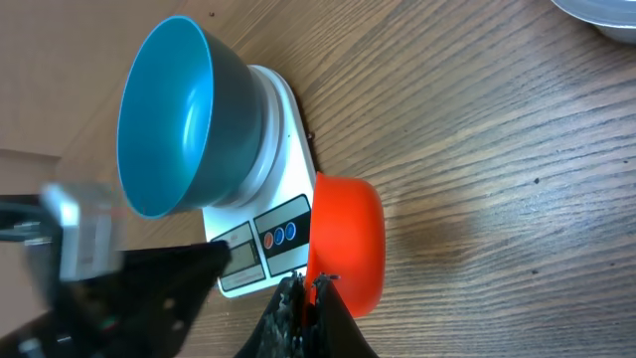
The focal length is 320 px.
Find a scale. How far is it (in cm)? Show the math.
Pixel: (259, 220)
Edge pixels: (250, 292), (271, 70)
Size in pixels = sqrt((271 - 250)^2 + (292 - 70)^2) = 223 px
True size ≈ 20.9 cm
Distance from the camera = focal length * true size / size in pixels = 320 * 20.9 / 223 = 30.0 cm
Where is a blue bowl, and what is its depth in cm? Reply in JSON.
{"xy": [191, 119], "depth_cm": 34.1}
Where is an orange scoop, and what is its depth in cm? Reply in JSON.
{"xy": [348, 217], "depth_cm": 12.6}
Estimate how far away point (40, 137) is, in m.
0.73
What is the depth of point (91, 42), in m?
0.53
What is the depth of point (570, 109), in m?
0.18
